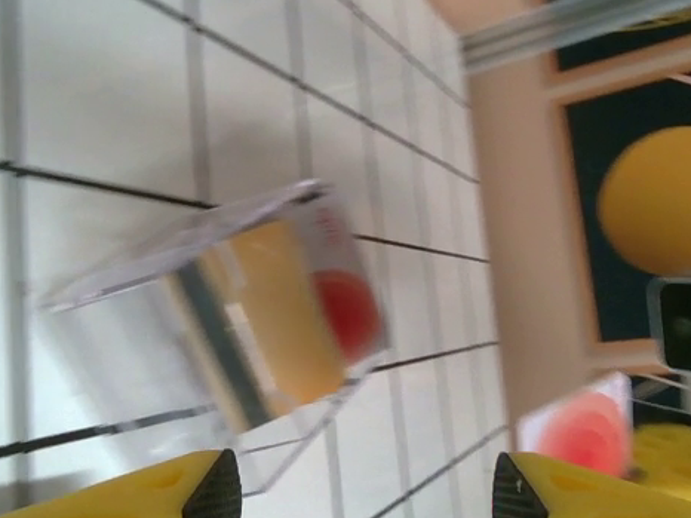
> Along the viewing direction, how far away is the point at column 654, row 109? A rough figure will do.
~71 centimetres
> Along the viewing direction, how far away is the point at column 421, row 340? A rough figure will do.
~52 centimetres
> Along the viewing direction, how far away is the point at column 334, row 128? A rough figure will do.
~44 centimetres
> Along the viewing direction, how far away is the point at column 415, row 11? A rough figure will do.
~64 centimetres
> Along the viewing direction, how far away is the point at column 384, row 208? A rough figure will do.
~49 centimetres
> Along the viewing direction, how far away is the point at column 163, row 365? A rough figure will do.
~26 centimetres
